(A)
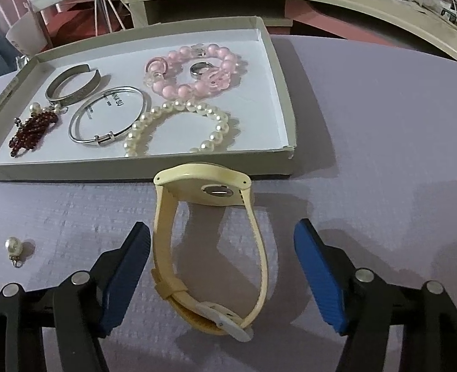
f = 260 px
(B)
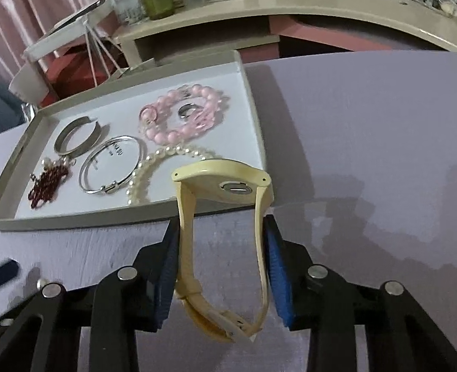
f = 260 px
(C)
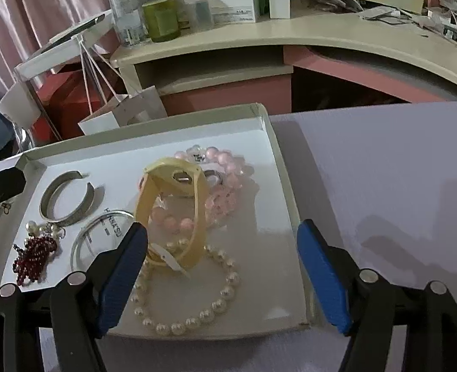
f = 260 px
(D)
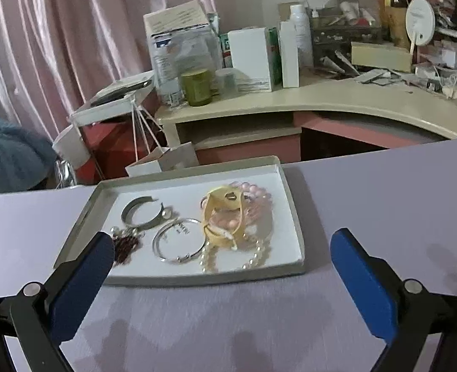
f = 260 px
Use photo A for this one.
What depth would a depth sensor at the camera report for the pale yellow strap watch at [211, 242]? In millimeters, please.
About 135 millimetres.
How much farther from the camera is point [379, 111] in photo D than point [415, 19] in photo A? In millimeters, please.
170 millimetres.
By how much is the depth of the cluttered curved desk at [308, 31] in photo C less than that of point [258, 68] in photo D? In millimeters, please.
228 millimetres.
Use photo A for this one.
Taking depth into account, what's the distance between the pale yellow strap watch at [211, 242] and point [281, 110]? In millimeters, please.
About 96 millimetres.
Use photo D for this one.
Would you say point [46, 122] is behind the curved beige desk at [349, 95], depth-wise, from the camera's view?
Yes.
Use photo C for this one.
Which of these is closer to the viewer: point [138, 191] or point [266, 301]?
Point [266, 301].
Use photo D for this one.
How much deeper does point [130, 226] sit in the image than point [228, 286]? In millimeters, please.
About 83 millimetres.
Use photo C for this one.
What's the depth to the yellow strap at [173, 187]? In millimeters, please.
About 195 millimetres.
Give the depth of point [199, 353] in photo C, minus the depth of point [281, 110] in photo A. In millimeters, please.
-33 millimetres.
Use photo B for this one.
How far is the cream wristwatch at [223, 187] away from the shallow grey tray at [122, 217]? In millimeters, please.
About 92 millimetres.
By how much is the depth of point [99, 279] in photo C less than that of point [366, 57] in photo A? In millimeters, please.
155 millimetres.
